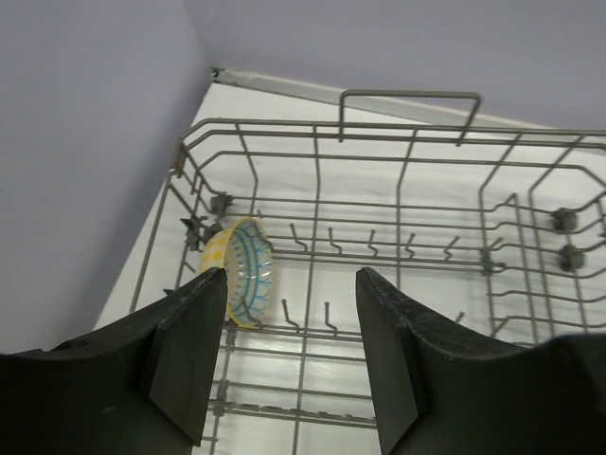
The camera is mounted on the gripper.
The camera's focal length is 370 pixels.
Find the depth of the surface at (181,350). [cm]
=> 9.4
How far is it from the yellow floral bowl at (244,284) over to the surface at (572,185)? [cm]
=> 47.4
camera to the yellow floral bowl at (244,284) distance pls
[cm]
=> 45.7
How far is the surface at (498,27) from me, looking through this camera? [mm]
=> 442
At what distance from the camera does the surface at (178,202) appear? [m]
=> 0.545
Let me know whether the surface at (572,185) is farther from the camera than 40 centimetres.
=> yes
